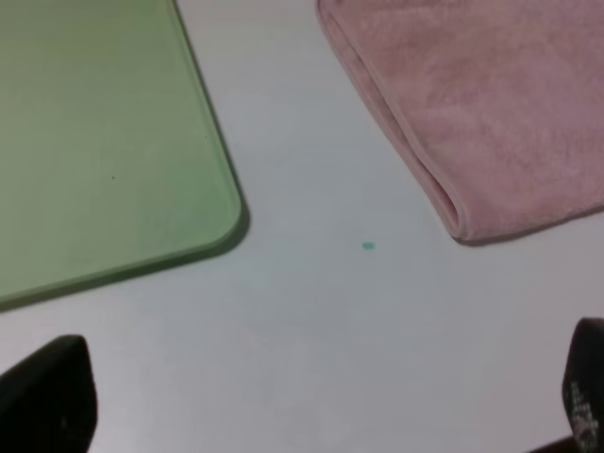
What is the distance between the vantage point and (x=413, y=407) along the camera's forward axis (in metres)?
0.33

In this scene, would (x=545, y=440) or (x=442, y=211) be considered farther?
(x=442, y=211)

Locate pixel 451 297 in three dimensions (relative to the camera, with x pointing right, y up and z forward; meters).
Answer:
(0.098, -0.048, 0.372)

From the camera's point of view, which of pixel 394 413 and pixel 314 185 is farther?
pixel 314 185

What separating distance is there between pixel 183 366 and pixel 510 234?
9.21 inches

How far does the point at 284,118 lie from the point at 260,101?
2.7 cm

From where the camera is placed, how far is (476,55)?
1.558 feet

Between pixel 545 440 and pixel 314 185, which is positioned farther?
pixel 314 185

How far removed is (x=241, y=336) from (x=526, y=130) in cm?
25.9

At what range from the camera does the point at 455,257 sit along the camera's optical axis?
388mm

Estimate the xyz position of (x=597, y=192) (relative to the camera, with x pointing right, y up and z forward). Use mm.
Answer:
(208, 22, 406)

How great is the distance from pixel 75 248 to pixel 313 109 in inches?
8.16

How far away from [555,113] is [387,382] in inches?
9.79

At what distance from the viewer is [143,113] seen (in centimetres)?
45.1

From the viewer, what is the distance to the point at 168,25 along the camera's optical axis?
0.51m

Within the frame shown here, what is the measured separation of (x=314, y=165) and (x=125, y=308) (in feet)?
0.55

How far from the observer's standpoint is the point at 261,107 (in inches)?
18.10

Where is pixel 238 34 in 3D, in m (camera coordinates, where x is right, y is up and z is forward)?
(-0.055, 0.166, 0.506)

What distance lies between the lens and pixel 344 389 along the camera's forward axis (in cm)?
33.9

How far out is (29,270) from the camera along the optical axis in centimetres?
37.5

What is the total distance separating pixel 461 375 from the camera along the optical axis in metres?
0.34
